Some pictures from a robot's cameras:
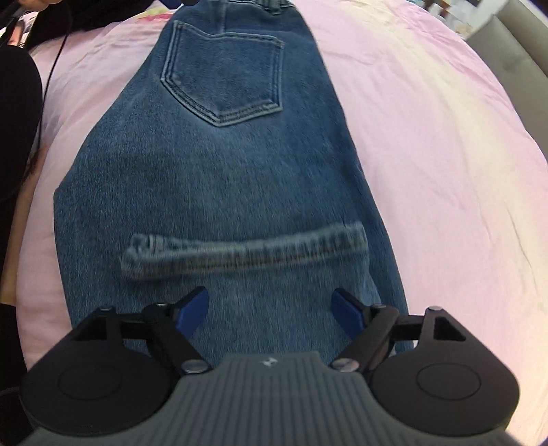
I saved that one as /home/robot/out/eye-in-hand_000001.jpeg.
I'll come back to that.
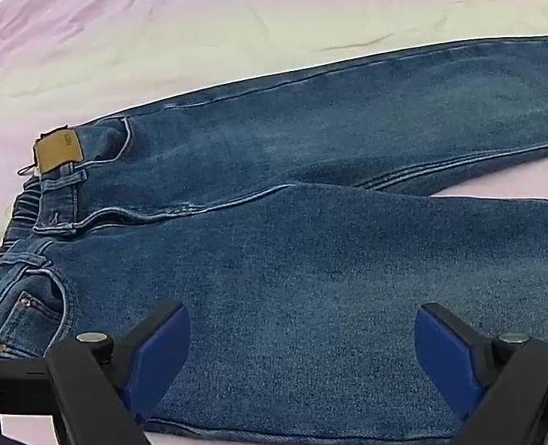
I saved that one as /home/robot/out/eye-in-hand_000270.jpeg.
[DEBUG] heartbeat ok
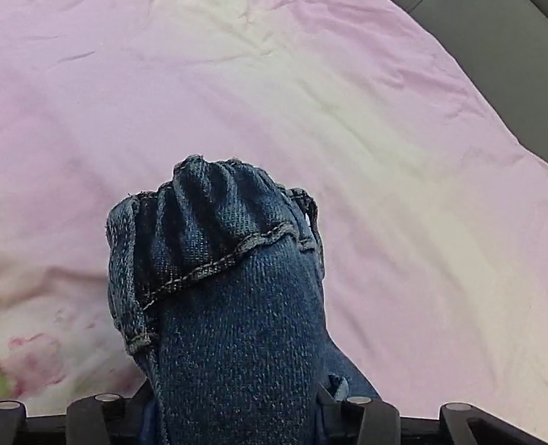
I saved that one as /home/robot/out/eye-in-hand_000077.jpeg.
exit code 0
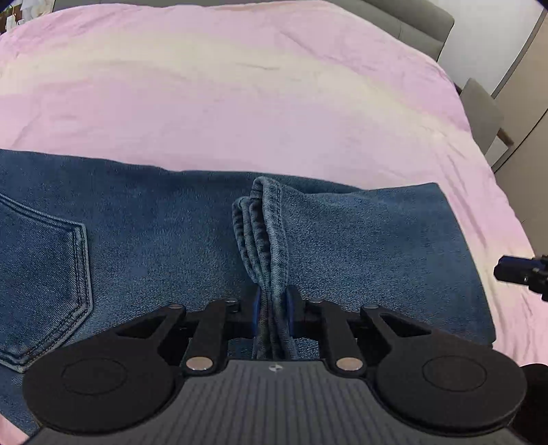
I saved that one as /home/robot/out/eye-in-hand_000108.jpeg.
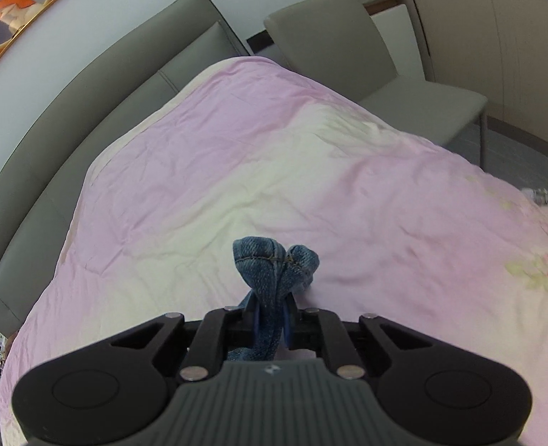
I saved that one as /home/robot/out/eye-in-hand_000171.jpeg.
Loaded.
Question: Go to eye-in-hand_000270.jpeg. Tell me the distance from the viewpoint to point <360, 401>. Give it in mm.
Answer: approximately 348 mm

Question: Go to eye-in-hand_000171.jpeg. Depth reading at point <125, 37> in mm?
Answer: approximately 694 mm

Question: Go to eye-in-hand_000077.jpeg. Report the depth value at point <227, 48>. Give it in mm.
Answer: approximately 454 mm

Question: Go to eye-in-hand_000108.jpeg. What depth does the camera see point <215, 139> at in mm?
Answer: approximately 270 mm

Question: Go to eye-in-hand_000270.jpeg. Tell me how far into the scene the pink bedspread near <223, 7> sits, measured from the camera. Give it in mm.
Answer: approximately 767 mm

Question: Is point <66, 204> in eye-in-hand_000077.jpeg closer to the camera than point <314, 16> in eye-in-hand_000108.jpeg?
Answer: yes

